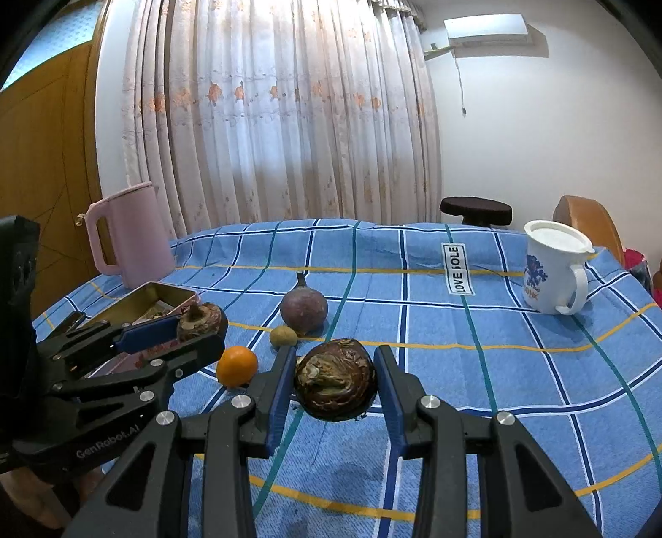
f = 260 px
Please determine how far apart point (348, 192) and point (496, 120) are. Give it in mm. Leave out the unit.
1612
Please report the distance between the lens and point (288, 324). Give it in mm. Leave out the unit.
262
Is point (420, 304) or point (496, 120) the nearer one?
point (420, 304)
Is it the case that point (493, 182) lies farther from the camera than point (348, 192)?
yes
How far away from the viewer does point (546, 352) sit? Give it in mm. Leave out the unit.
182
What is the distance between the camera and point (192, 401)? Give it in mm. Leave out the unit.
183
